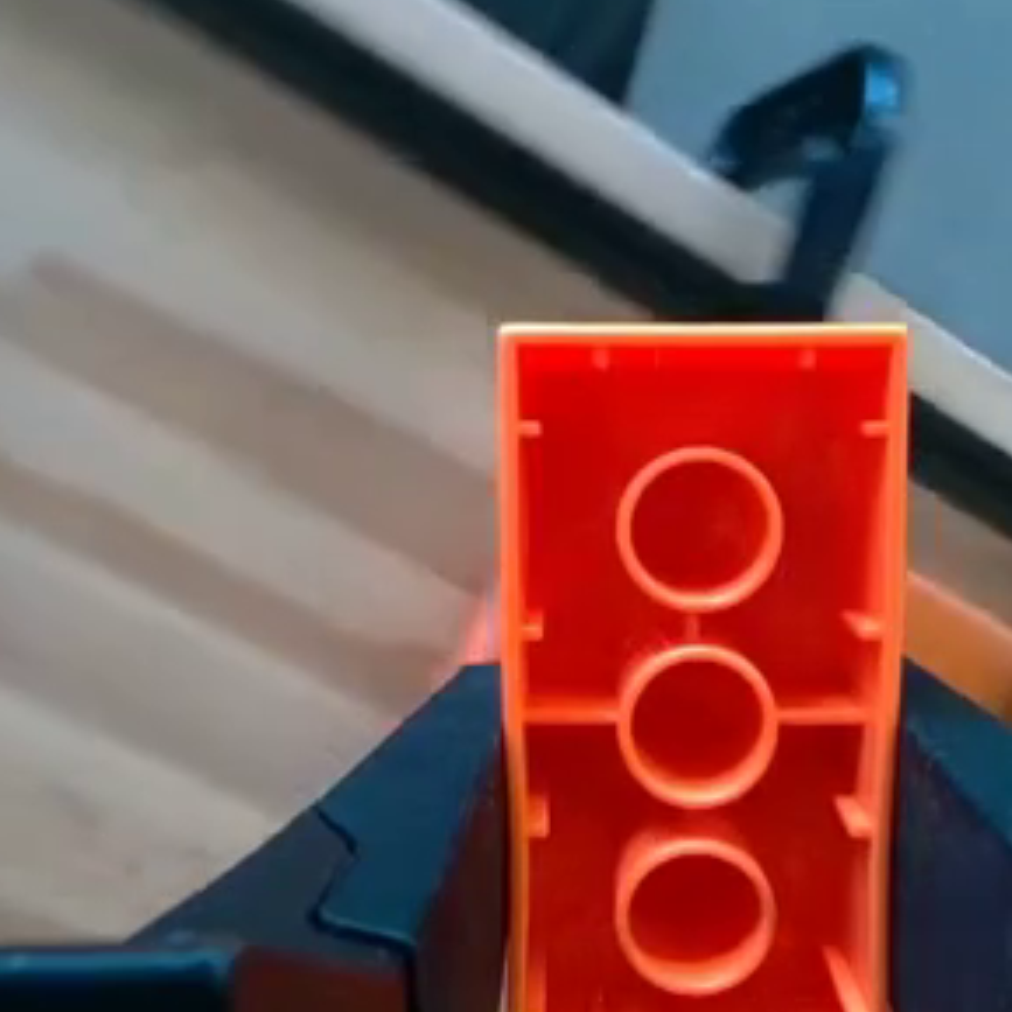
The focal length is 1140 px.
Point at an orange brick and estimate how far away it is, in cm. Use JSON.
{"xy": [698, 705], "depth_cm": 9.1}
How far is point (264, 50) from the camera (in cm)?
30.4
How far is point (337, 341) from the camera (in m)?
0.325
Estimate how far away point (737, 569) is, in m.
0.090
